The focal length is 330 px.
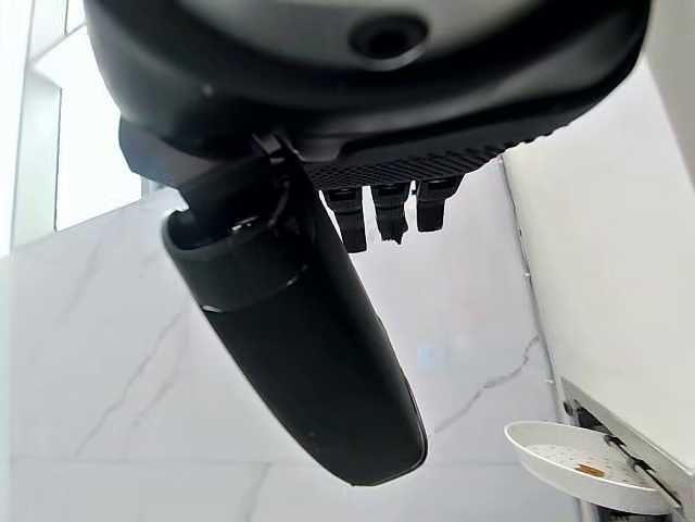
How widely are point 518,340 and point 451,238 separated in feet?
0.749

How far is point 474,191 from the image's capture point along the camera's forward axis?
26.05 inches

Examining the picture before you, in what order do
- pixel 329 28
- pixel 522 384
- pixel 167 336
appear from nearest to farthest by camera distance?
pixel 329 28, pixel 522 384, pixel 167 336

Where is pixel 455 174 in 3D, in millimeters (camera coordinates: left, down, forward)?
(-29, -26, 87)

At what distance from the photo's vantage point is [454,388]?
2.072 ft

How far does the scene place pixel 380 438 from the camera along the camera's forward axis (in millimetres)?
72

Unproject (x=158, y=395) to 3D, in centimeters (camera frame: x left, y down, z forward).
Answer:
(51.7, 33.9, 90.4)

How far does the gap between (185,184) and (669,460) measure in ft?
1.094

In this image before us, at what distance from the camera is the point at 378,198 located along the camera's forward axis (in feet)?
0.488

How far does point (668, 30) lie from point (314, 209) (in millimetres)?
234

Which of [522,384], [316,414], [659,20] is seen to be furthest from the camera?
[522,384]

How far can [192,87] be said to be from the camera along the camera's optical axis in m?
0.044

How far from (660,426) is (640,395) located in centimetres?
2.9

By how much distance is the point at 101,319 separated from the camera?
1040mm

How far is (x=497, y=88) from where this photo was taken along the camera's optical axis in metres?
0.048

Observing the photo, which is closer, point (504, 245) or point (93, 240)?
point (504, 245)

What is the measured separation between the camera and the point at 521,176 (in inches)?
20.10

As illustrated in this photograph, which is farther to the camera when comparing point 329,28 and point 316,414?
point 316,414

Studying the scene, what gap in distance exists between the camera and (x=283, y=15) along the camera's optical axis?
38 millimetres

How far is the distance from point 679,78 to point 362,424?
0.229 metres

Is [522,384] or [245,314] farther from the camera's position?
[522,384]

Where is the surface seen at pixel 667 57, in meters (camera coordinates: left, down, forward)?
(-0.165, -0.110, 0.165)

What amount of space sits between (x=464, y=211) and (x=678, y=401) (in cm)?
50.5
